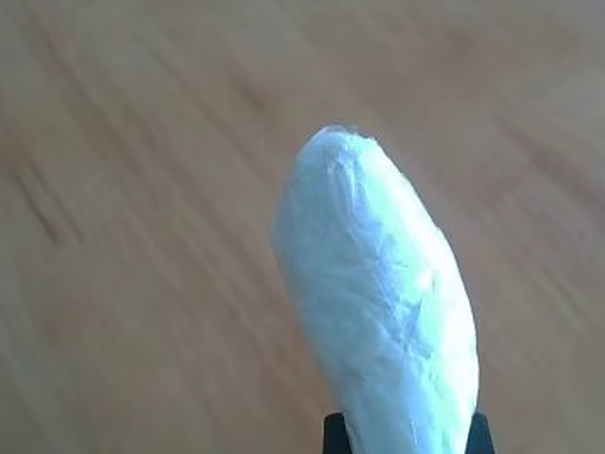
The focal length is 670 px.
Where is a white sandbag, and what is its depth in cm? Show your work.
Pixel: (366, 261)
Endpoints: (320, 363), (470, 315)
Apparent size = sqrt((470 - 320)**2 + (363 - 315)**2) = 157 px
Actual size ~ 3.7 cm
Distance = focal length * actual size / apparent size = 670 * 3.7 / 157 = 15.8 cm
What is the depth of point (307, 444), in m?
0.23
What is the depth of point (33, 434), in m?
0.22
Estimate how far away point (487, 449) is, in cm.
15.3
